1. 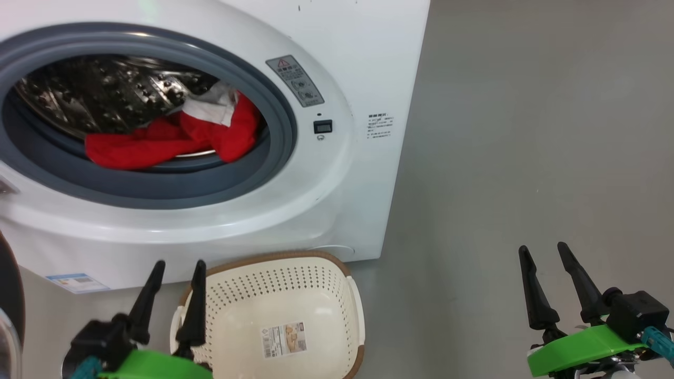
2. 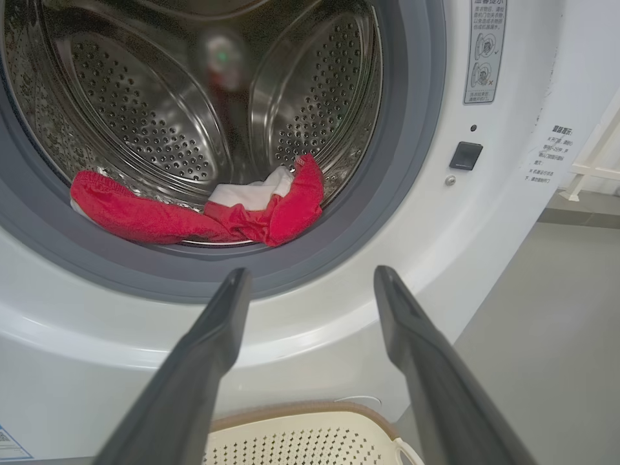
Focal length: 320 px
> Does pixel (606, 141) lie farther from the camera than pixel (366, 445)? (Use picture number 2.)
yep
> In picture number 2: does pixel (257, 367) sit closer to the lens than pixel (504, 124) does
nope
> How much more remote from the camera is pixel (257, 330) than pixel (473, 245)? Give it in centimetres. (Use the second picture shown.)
4.5 centimeters
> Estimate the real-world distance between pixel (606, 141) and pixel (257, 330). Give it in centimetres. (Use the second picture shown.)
163.6 centimeters
